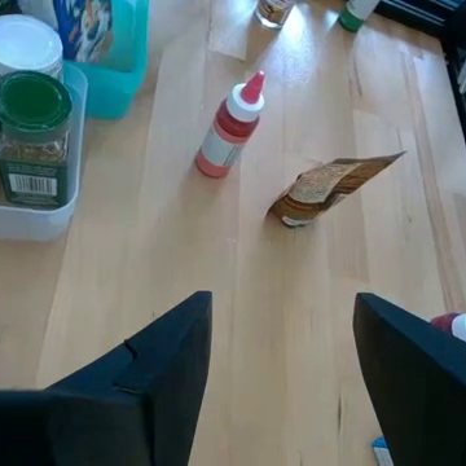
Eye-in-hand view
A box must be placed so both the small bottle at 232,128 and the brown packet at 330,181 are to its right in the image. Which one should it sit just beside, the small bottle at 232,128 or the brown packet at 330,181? the small bottle
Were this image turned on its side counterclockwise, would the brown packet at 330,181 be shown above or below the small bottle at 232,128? above
